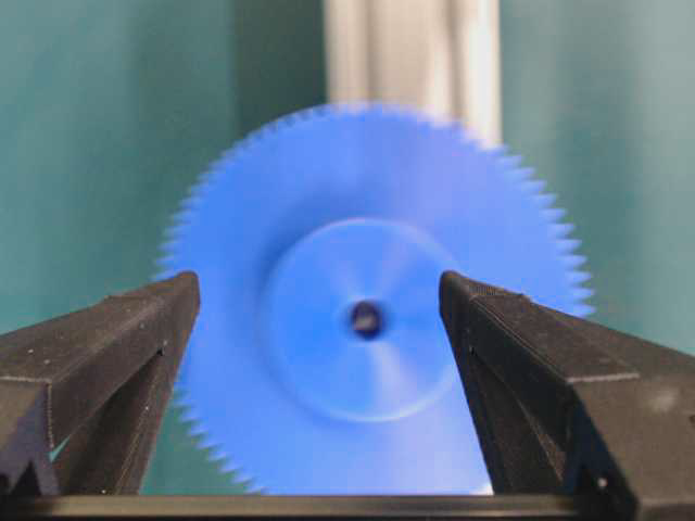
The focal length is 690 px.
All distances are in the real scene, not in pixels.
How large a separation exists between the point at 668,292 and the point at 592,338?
164 millimetres

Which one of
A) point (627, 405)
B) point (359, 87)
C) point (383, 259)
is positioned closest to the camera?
point (627, 405)

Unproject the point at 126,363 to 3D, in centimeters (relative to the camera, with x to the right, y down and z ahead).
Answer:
(-3.6, 1.8, 11.8)

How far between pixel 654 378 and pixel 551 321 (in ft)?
0.086

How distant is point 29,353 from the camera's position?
4.06 inches

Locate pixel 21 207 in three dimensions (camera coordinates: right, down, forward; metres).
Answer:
(-0.125, -0.019, 0.275)

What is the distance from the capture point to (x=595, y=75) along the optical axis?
26.2 centimetres

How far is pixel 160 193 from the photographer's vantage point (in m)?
0.270

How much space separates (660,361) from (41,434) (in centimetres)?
8.7

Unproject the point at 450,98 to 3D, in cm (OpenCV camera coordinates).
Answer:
(4.1, -5.7, 24.8)

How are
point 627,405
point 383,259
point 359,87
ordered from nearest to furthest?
point 627,405, point 383,259, point 359,87

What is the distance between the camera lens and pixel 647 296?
25.6 centimetres

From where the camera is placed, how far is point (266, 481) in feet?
0.683

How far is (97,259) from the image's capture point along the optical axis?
273 millimetres

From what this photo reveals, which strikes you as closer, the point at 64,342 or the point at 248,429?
the point at 64,342

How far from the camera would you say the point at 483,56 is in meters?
0.253

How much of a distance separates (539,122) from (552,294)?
0.284 feet

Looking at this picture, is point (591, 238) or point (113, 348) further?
point (591, 238)

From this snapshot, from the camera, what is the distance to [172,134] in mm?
270

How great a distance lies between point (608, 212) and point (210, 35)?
16.6cm

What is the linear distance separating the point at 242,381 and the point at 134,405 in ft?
0.264

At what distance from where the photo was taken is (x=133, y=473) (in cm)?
12.6

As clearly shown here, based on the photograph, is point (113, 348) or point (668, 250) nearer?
point (113, 348)
